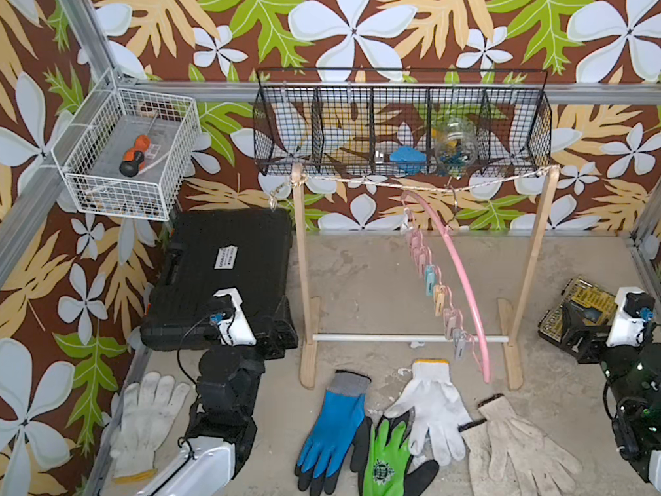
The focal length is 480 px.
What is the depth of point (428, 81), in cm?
94.9
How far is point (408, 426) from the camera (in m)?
0.891
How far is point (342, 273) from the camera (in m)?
1.156
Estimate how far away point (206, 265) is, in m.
1.071
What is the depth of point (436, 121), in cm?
98.4
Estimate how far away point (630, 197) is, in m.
1.195
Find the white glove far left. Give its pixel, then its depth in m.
(150, 405), 0.936 m
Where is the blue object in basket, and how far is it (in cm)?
(411, 162), 95.6 cm
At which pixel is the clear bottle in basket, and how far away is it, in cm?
(459, 133), 93.5 cm
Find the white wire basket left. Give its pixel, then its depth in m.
(129, 151), 0.825 m
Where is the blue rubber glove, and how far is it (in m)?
(319, 468), 0.830 m
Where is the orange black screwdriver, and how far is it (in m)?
(135, 160), 0.813 m
